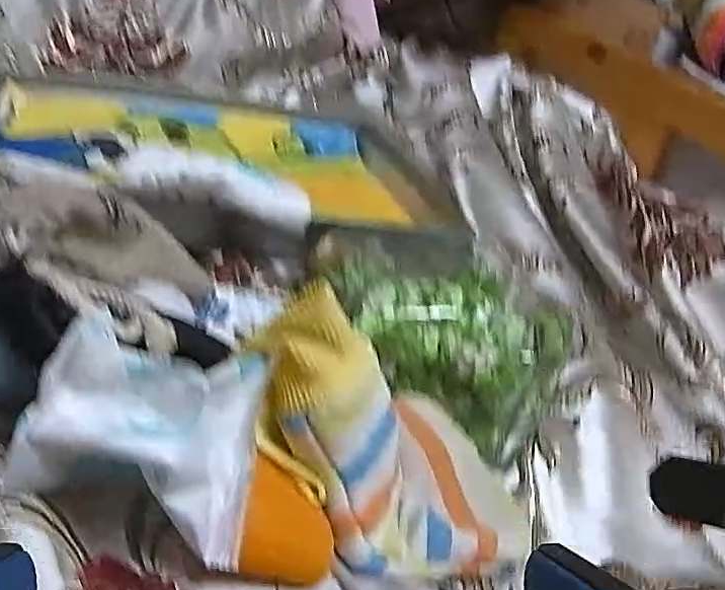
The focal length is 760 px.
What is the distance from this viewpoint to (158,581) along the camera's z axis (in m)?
0.226

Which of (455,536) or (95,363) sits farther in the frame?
(455,536)

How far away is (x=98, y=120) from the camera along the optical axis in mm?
617

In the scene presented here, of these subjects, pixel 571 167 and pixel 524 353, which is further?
pixel 571 167

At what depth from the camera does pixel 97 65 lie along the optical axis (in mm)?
693

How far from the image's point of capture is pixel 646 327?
0.523 m

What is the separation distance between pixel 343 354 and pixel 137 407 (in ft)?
0.259

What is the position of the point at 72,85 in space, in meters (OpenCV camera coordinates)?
(-0.255, -0.193, 0.630)

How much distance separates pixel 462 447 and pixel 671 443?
186 mm

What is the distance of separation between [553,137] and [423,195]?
199mm

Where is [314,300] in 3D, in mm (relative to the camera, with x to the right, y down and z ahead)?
(-17, 2, 261)

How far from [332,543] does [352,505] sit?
2.3cm

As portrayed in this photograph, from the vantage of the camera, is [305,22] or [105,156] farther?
[305,22]

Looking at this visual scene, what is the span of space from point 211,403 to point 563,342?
0.862 feet

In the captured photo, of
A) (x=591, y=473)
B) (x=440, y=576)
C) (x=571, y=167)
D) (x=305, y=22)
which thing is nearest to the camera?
(x=440, y=576)

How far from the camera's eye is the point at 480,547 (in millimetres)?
295

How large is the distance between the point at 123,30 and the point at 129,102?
0.365 feet

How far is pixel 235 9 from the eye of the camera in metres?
0.778

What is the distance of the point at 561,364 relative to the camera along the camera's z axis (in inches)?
17.68

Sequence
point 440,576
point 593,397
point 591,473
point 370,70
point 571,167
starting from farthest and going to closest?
point 370,70
point 571,167
point 593,397
point 591,473
point 440,576

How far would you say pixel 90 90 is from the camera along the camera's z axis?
0.637 meters

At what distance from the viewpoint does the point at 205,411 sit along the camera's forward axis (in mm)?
238

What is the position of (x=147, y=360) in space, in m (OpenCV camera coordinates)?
(-0.069, 0.021, 0.238)
